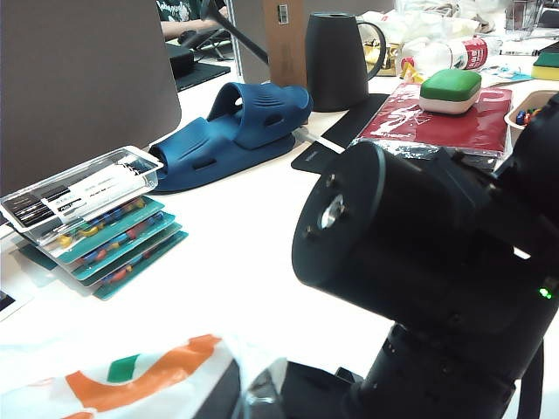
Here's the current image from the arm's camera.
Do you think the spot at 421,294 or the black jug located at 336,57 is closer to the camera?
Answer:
spot at 421,294
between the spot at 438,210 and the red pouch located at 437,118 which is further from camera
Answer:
red pouch located at 437,118
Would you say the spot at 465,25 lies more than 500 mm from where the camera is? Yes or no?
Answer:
yes
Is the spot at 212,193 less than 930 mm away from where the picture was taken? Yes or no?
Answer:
yes
